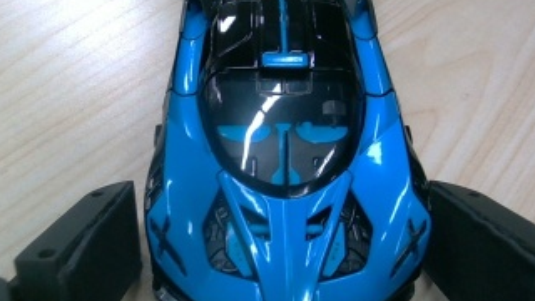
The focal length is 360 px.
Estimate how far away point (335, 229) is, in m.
0.073
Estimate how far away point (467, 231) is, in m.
0.074
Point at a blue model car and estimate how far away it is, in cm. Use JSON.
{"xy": [285, 203], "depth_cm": 7.3}
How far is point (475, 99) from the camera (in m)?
0.133
